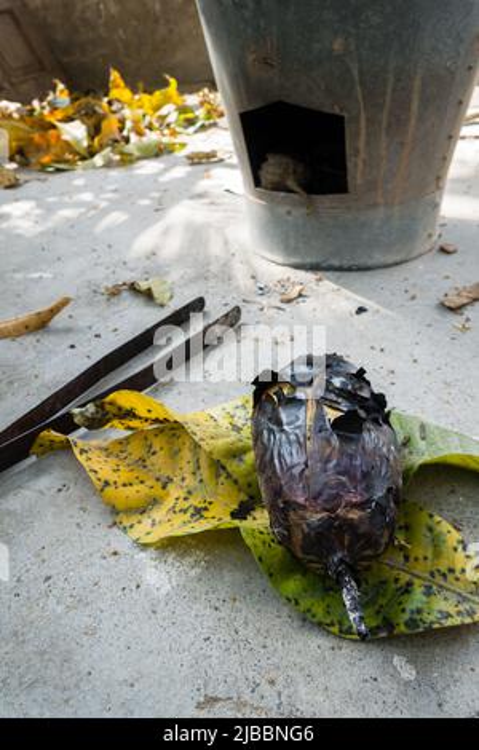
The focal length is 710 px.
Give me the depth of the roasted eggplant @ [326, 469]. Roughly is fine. roughly 0.35 m
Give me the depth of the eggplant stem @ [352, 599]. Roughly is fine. roughly 0.34 m
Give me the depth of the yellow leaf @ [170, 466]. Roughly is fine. roughly 0.45 m
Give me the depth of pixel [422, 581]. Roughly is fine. roughly 0.37 m
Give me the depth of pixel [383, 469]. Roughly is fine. roughly 0.36 m
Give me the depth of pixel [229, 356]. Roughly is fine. roughly 0.60 m
